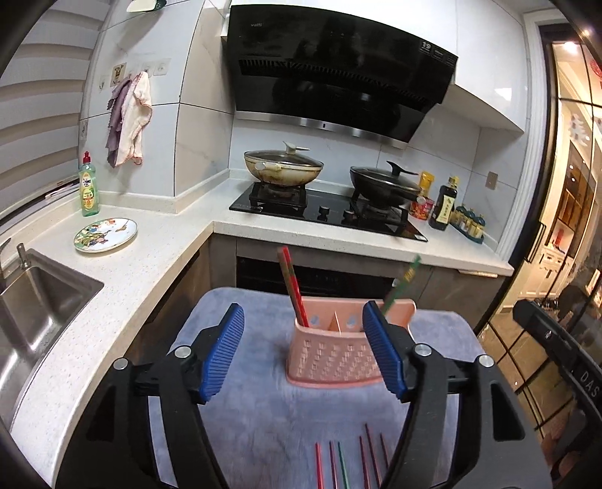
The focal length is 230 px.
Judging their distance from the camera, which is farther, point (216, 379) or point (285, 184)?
point (285, 184)

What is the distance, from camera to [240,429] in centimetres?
24.0

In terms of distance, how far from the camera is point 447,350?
404 mm

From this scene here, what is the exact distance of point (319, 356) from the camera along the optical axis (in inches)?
11.42

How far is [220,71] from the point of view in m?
0.70

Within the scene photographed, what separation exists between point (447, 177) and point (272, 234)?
114.5cm

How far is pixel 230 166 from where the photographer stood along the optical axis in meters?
1.17

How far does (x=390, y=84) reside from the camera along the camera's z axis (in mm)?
702

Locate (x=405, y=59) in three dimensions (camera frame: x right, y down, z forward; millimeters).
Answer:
(388, -689, 594)

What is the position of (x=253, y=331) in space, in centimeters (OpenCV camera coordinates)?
(-9.3, 16.9, 41.6)

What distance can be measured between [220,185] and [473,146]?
1504mm

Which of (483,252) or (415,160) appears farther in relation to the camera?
(415,160)

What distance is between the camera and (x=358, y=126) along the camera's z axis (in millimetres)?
1000

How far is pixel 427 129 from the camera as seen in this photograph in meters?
1.05

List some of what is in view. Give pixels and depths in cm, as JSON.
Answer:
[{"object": "blue-grey fleece mat", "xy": [255, 425], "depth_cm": 25.0}, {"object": "pink perforated plastic utensil caddy", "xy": [334, 350], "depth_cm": 28.1}]

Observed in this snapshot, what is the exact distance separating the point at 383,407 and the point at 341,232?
55.0 cm

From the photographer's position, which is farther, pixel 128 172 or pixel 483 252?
pixel 483 252

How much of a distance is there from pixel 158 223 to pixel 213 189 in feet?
1.38
